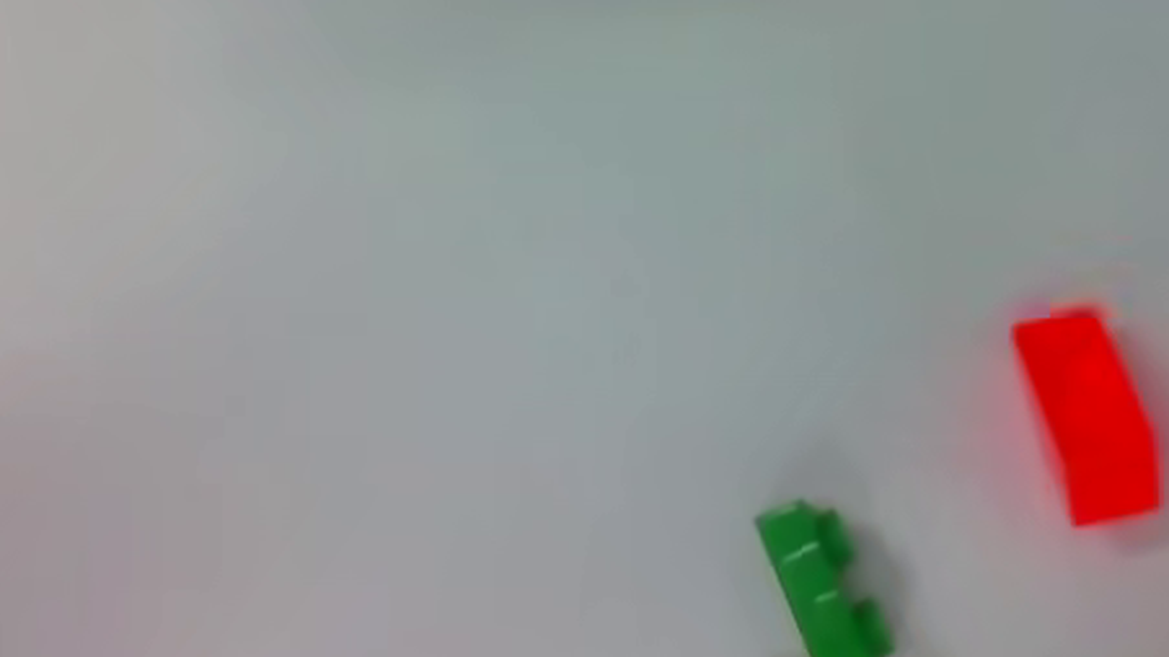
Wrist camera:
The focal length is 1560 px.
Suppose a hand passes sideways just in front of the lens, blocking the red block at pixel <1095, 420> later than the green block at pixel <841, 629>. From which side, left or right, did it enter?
left

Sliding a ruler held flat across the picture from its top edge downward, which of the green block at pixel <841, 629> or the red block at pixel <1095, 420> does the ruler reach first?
the red block

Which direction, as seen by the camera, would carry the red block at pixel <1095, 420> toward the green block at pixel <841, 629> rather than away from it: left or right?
left

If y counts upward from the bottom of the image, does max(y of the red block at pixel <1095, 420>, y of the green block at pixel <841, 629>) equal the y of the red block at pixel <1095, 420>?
yes

